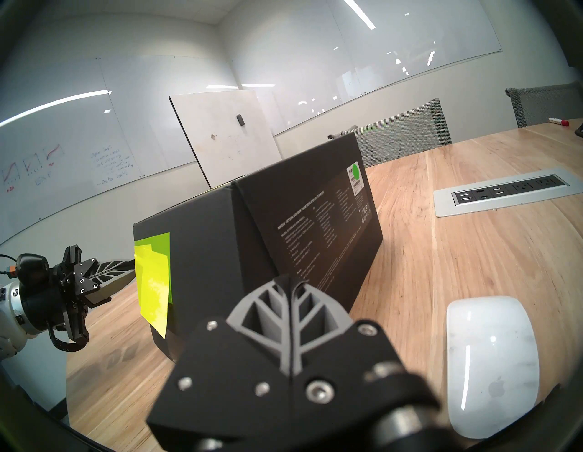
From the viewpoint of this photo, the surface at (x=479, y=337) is 0.12 m away.
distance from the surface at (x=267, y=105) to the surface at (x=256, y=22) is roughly 1.05 m
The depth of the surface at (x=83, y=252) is 1.41 m.
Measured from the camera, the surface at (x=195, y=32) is 2.42 m away.
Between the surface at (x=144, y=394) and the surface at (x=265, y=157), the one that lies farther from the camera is the surface at (x=265, y=157).
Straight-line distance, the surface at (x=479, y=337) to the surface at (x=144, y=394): 0.30 m.
